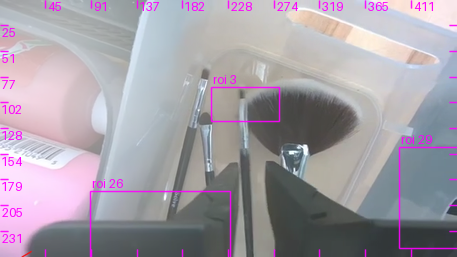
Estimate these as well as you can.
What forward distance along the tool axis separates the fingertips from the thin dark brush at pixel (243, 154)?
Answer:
Around 3.9 centimeters
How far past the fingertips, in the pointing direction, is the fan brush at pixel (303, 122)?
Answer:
Around 2.9 centimeters
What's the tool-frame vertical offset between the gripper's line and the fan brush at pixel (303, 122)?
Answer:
Up by 1.5 centimeters
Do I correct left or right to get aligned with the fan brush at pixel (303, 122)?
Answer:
Right
